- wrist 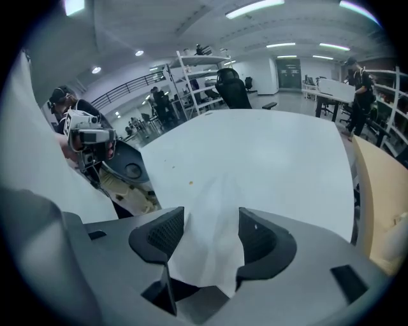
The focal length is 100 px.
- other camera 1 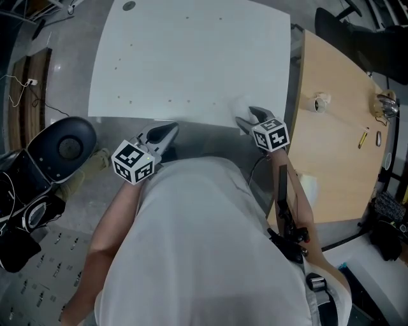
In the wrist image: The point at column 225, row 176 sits 19.6 cm from the camera.
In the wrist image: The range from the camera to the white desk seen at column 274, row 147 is 21.5 cm.
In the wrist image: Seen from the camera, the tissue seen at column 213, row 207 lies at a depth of 15.2 cm.
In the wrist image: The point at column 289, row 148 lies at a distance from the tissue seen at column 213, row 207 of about 22.4 cm.
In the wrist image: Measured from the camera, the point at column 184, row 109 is 244.2 cm away.
